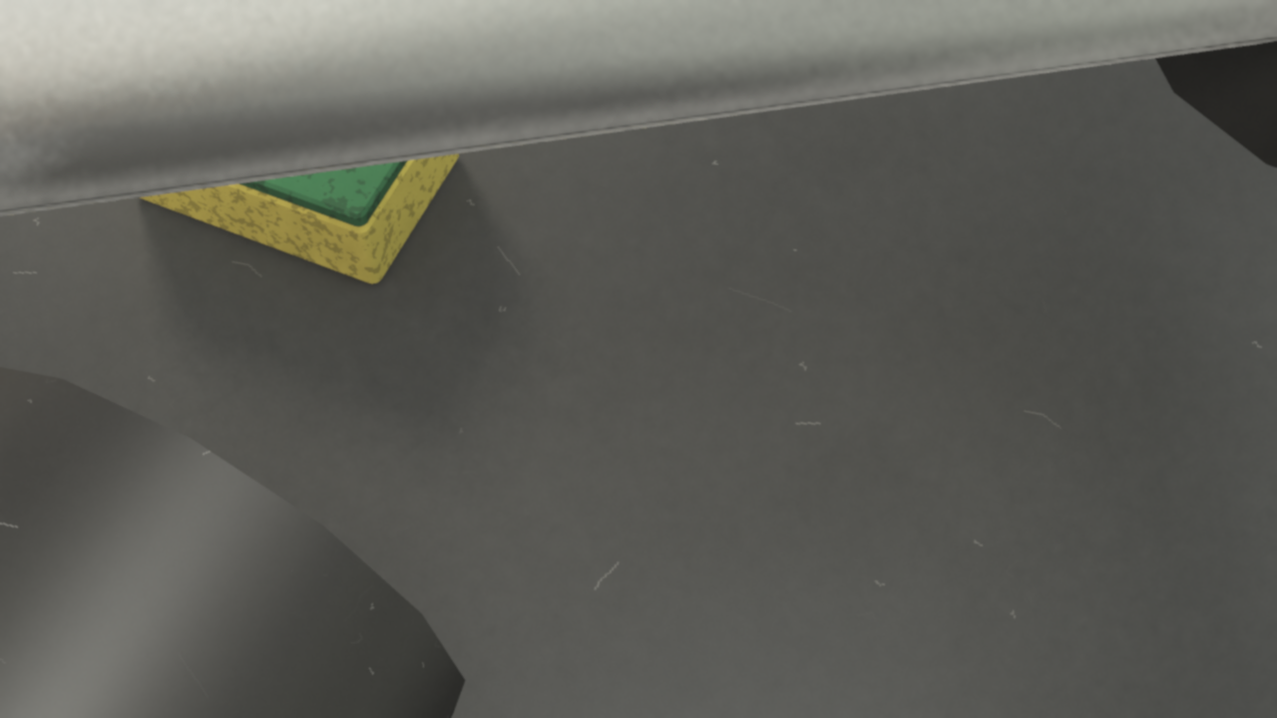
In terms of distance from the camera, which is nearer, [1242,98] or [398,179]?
[1242,98]

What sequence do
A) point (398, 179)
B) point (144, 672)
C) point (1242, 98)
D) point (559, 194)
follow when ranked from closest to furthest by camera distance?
point (144, 672) → point (1242, 98) → point (398, 179) → point (559, 194)

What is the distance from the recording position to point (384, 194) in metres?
0.47

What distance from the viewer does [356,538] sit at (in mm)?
442

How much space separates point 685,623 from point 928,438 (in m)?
0.09

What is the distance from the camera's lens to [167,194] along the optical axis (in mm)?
492

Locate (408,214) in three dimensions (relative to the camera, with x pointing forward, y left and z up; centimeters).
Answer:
(48.8, 7.0, 4.4)

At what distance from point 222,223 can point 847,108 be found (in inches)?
7.96

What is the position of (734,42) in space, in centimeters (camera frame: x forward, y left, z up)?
(19.4, -1.2, 3.8)

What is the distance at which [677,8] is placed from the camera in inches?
7.40

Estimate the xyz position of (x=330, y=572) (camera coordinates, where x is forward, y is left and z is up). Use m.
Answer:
(0.211, 0.040, -0.028)

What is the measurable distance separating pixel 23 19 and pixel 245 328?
32.1 cm

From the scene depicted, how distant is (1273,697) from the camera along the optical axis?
0.42 meters

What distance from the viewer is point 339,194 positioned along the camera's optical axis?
46.0 cm

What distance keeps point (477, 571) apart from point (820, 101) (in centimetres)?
24.4

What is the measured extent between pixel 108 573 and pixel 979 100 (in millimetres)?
388

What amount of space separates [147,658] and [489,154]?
33.3 centimetres

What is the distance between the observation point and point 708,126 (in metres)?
0.52

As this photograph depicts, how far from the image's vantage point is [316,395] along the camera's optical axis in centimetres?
46.6

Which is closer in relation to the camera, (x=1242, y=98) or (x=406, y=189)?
(x=1242, y=98)

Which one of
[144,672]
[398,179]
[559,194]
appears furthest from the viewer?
[559,194]

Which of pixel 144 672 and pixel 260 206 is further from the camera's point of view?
pixel 260 206

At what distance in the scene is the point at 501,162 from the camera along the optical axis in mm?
512
